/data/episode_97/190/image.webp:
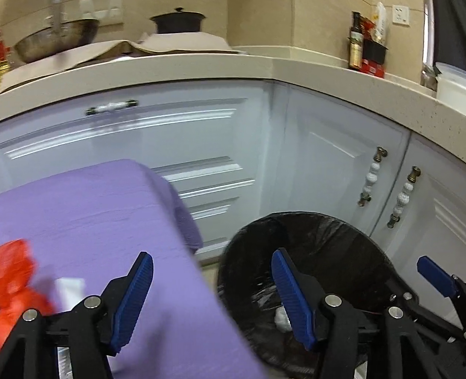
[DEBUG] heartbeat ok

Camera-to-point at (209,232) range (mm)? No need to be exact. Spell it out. Seven hundred eighty-one millimetres.
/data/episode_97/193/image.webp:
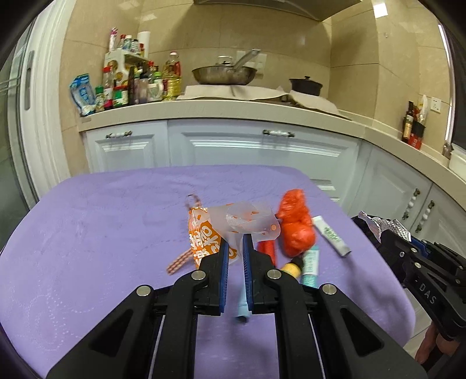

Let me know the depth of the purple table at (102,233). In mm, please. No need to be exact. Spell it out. Two hundred twenty-eight millimetres.
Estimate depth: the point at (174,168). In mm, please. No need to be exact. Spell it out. Four hundred forty-seven millimetres.
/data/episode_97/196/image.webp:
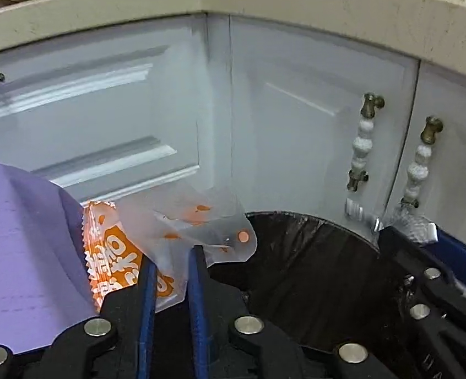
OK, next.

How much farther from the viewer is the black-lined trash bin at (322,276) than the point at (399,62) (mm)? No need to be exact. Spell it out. Sixty-eight millimetres.
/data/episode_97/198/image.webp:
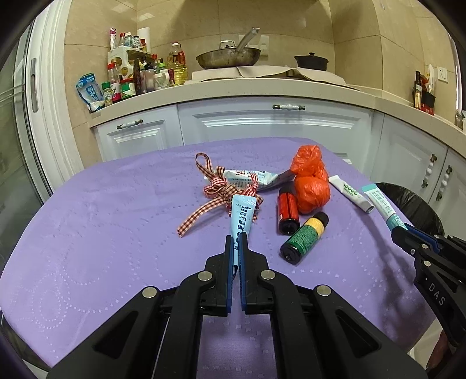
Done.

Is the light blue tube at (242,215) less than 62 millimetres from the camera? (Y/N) N.
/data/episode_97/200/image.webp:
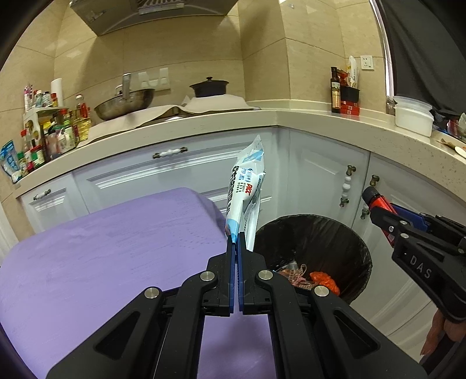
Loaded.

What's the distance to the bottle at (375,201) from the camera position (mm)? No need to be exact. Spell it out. One hundred forty millimetres.
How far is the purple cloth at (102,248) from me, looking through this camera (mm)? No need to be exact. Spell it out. Two hundred sixty-four millimetres.
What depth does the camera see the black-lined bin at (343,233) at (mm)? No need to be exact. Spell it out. Three hundred seventy-six millimetres.
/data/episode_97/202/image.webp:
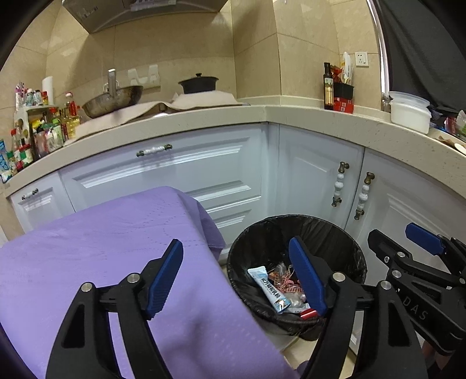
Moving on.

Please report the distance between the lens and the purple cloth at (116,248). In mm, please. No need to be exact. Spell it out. Two hundred thirty-seven millimetres.
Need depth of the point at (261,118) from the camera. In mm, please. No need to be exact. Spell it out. Five hundred ninety-six millimetres.
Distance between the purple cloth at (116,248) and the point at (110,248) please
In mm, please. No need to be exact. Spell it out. Twelve millimetres.
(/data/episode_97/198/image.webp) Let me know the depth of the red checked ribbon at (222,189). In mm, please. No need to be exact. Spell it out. Two hundred twelve millimetres.
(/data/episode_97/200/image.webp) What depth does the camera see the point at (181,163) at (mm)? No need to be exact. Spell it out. Five hundred ninety-two millimetres.
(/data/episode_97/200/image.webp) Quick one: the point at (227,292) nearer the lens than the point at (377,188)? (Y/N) Y.
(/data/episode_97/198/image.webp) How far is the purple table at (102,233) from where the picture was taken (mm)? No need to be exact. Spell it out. One hundred ninety-six millimetres.
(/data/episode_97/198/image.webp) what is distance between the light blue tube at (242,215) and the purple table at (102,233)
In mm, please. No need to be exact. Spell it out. Two hundred two millimetres.
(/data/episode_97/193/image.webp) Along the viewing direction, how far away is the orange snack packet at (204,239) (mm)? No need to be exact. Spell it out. One hundred thirty-five millimetres.
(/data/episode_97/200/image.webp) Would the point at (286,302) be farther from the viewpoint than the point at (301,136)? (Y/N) N.
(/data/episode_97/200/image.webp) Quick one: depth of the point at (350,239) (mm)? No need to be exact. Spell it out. Three hundred fifty-six millimetres.
